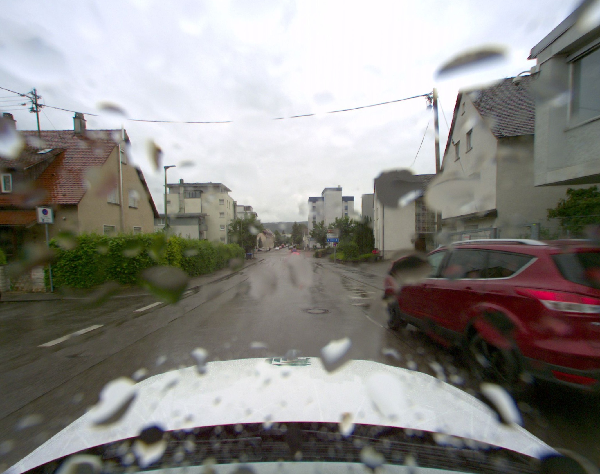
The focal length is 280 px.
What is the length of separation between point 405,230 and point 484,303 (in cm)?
2984

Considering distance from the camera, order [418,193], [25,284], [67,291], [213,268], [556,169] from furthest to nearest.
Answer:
[418,193]
[213,268]
[25,284]
[67,291]
[556,169]

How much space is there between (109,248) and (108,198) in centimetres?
691

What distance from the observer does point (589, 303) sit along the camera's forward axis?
254 cm

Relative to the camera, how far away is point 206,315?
696 centimetres

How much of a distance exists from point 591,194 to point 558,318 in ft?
47.4

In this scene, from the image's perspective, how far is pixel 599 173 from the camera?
24.5 ft

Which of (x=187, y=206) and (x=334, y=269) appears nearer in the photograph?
(x=334, y=269)

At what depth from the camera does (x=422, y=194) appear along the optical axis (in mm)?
30688

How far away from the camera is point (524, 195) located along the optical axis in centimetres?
1435

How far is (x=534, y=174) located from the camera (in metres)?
9.18

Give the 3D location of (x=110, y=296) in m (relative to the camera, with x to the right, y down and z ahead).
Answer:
(-7.39, 2.29, 10.37)

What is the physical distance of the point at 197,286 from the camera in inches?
518

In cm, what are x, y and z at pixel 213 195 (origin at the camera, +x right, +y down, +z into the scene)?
(-1866, -868, 5936)

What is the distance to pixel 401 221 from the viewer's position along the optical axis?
31.5 metres

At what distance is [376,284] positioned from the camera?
13.0 m

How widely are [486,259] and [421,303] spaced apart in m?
1.47

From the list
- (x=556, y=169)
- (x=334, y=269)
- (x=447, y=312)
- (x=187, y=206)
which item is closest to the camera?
(x=447, y=312)

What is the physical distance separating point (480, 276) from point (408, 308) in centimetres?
176

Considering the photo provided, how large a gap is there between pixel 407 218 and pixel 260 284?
22608 millimetres

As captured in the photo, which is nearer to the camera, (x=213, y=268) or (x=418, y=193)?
(x=213, y=268)

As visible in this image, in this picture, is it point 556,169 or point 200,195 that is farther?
point 200,195

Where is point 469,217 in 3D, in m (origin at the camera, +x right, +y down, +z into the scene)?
(9.63, -1.07, 16.91)
